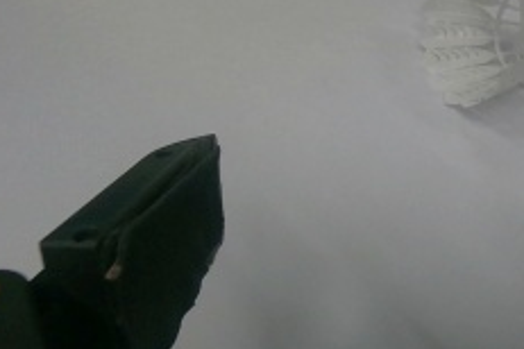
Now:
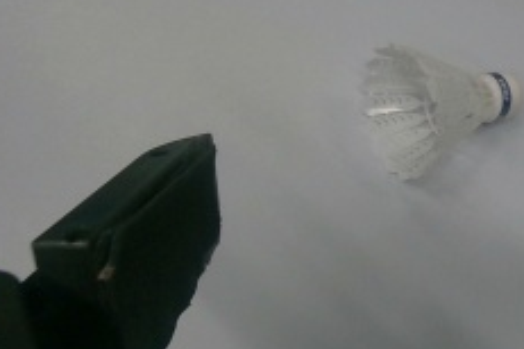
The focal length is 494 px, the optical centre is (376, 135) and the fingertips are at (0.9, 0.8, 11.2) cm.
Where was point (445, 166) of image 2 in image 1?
[520, 107]
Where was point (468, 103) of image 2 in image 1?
out of view
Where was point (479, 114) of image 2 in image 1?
out of view
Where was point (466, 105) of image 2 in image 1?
out of view
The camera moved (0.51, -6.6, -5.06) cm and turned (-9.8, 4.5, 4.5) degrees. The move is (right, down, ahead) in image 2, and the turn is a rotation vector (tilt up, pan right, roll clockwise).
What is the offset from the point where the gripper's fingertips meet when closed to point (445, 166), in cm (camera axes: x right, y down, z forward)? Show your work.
In image 1: (520, 107)
Lens distortion: small
Without the rotation = (520, 107) rotated by (9.8, -4.5, -4.5) degrees = (476, 12)
Disparity in y = 12 - 166 = -154 px
Pixels from centre = 12 - 135 = -123 px
Depth = (focal length * move down - pixels from centre * move ahead) / disparity = (494 * (-6.6) - (-123) * (-5.06)) / (-154) = (-3260.4 - 622.38) / (-154) = -3882.78 / (-154) = 25.2 cm
Right of the camera = (x - centre x) * depth / focal length = (445 - 376) * 25.2 / 494 = 3.5 cm
Down from the camera = (y - centre y) * depth / focal length = (166 - 135) * 25.2 / 494 = 1.6 cm
From the fingertips = (right, down, depth) - fingertips = (3.5, 1.6, 25.2) - (0.9, 0.8, 11.2) = (2.6, 0.8, 14.0) cm
If I closed now, would that point be between the fingertips? no
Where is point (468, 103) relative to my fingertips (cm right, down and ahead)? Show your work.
In image 1: out of view, so can't triangulate
Depth by eye ≈ 23.5 cm
Right of the camera = (x - centre x) * depth / focal length = (468 - 376) * 23.5 / 494 = 4.4 cm
Down from the camera = (y - centre y) * depth / focal length = (103 - 135) * 23.5 / 494 = -1.5 cm
From the fingertips = (right, down, depth) - fingertips = (4.4, -1.5, 23.5) - (0.9, 0.8, 11.2) = (3.5, -2.3, 12.3) cm
If I closed now, would that point be between the fingertips? no
